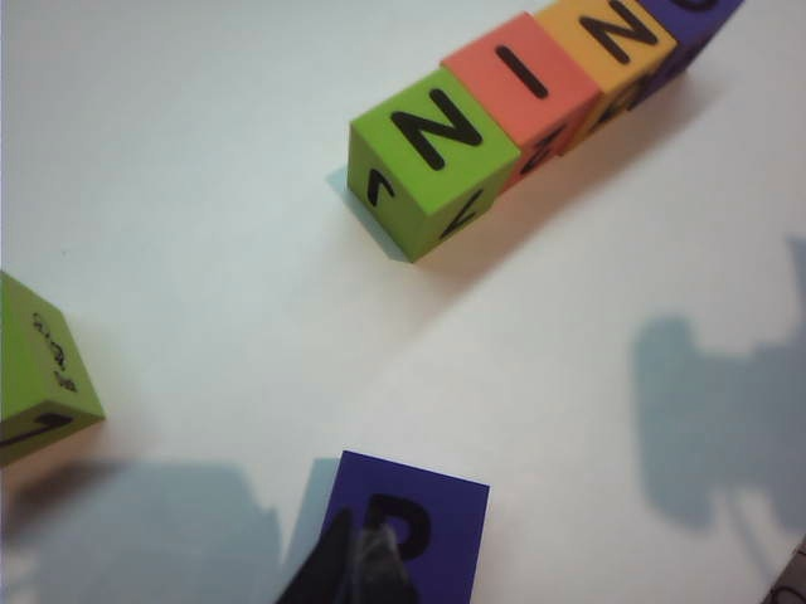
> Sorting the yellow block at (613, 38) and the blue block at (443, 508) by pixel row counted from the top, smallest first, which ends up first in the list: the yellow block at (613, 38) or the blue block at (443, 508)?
the yellow block
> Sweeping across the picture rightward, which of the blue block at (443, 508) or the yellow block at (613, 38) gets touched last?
the yellow block
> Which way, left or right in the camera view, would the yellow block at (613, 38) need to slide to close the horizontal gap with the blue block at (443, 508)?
left
